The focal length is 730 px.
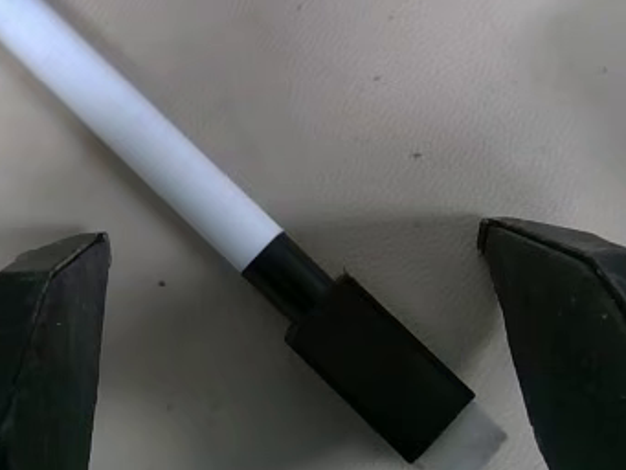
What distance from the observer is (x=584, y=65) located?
0.115 metres

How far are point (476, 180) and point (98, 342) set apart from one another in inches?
2.35

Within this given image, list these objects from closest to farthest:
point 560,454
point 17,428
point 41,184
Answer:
1. point 17,428
2. point 560,454
3. point 41,184

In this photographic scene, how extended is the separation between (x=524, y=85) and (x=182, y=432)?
0.240ft

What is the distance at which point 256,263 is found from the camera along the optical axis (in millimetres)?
104

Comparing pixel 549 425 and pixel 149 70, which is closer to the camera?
pixel 549 425

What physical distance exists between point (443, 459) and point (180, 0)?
78 mm

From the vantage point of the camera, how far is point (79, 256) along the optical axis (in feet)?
0.288

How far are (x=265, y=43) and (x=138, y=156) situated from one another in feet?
0.089

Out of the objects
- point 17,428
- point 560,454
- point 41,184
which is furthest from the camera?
point 41,184

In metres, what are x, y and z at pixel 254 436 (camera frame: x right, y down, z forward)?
(-0.009, 0.029, 0.107)

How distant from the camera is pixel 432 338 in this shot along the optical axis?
10.9 cm

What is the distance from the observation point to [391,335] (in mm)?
104

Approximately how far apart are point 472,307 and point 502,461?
2.1 centimetres

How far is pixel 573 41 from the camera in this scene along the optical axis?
0.377 feet

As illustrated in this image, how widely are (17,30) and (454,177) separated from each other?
2.74 inches

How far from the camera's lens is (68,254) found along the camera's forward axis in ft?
0.284

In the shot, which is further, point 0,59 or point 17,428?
point 0,59

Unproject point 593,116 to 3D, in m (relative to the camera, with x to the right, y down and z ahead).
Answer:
(0.042, -0.018, 0.114)

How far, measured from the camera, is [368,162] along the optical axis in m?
0.111

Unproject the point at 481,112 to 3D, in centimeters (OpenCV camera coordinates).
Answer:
(2.6, -1.9, 11.3)

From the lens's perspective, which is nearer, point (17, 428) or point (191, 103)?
point (17, 428)

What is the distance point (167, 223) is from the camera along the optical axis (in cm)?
10.9
